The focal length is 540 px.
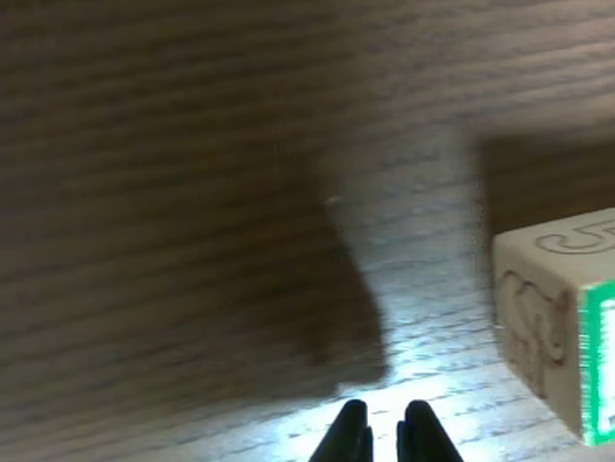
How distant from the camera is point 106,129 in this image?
0.288 ft

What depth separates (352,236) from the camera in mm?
96

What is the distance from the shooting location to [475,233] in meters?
0.10

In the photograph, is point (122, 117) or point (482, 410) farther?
point (482, 410)

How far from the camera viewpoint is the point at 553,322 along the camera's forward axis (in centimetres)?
8.0

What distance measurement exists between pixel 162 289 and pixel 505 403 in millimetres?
73

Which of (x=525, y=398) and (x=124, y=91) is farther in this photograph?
(x=525, y=398)

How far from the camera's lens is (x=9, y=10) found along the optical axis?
8.3 cm

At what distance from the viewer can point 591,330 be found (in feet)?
0.24

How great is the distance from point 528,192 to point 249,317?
5.7cm

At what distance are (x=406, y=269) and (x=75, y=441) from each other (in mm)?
66

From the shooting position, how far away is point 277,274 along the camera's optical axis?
0.10 m

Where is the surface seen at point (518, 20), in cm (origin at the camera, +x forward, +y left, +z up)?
(9.0, -3.7, 3.7)

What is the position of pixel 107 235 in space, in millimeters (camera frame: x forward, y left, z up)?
(92, 32, -1)

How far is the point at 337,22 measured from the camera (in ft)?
0.29

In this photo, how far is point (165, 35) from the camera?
86 millimetres

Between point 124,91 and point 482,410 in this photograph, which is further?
point 482,410

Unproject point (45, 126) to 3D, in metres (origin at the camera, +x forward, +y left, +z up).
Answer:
(0.087, 0.039, 0.016)

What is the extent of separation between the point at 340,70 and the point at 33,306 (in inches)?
2.48

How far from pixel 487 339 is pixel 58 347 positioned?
7.8 centimetres
